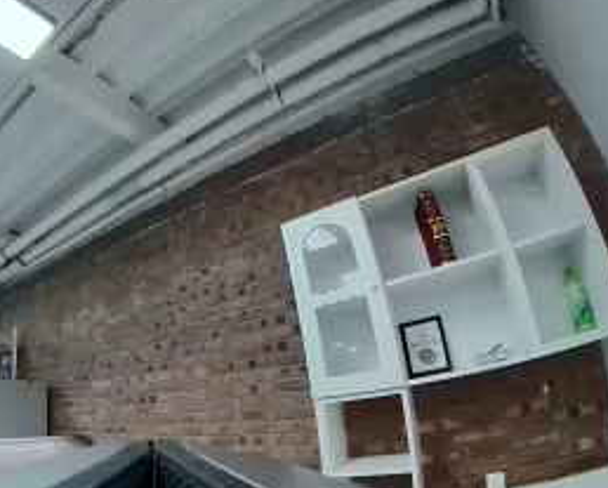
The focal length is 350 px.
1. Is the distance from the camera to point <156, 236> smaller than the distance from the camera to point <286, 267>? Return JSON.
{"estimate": false}
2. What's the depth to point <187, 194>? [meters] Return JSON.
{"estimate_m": 2.12}
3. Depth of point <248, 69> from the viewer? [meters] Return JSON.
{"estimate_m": 1.88}
